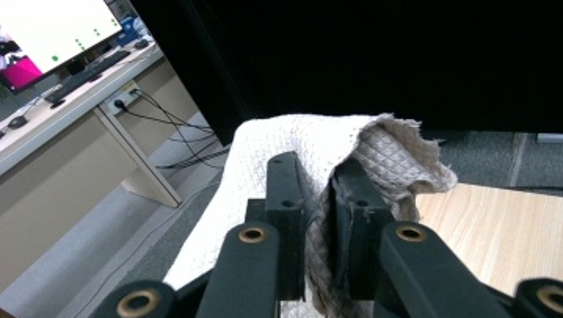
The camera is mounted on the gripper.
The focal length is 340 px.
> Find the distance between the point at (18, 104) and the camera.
About 1.664 m from the camera.
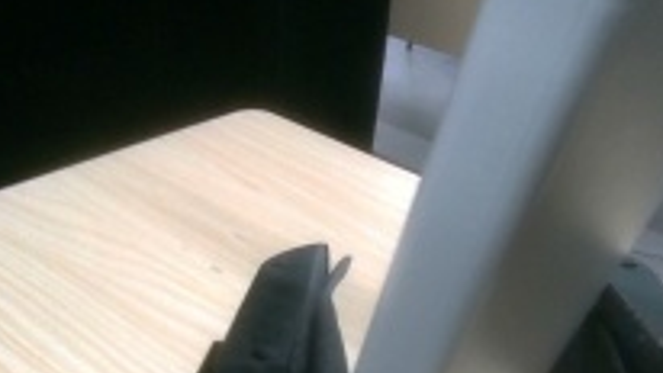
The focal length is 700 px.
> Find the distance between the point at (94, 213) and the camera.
About 0.511 m from the camera.
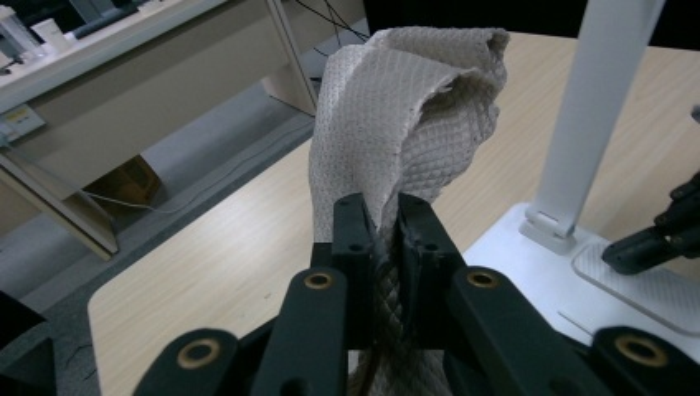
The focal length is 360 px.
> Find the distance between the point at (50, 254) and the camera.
About 1.701 m from the camera.
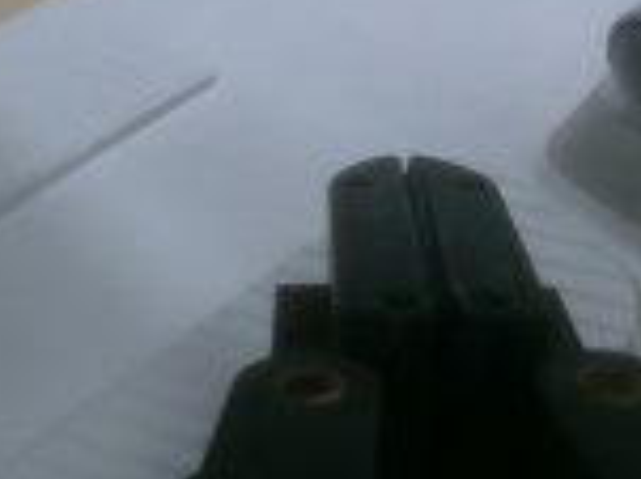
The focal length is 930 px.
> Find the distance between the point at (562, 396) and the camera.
About 0.070 m from the camera.
